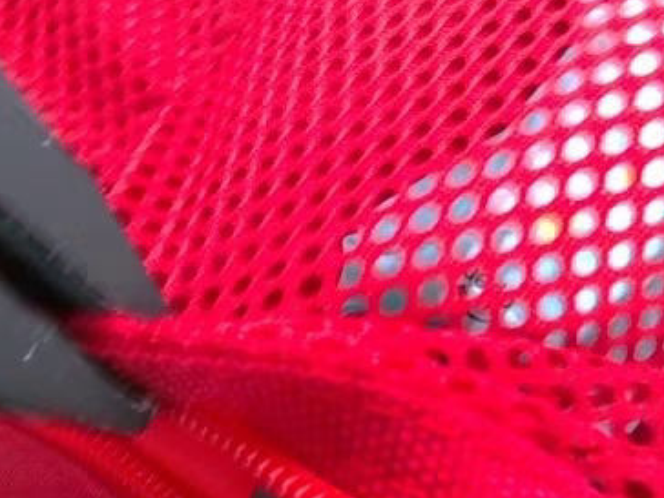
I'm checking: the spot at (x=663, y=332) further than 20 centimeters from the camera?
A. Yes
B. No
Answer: B
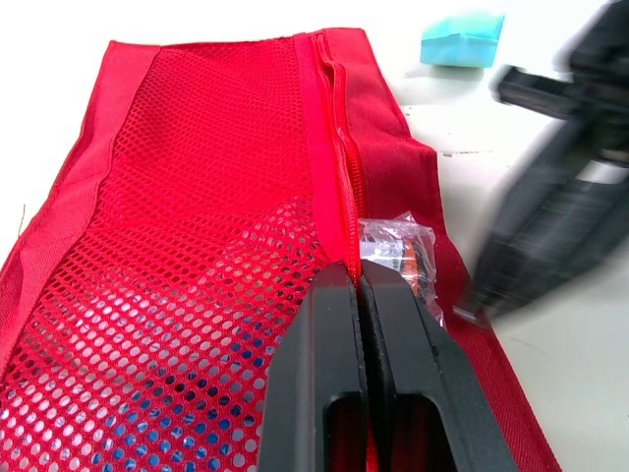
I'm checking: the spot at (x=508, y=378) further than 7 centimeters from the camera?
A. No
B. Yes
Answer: B
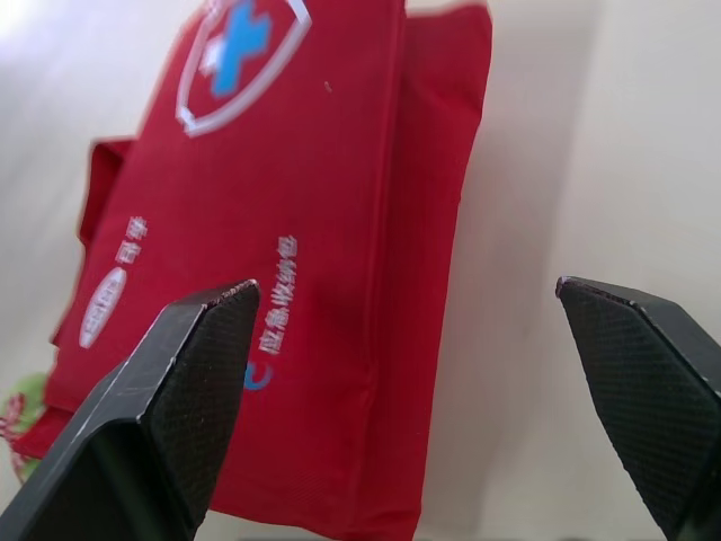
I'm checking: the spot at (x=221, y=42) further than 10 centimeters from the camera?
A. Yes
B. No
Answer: A
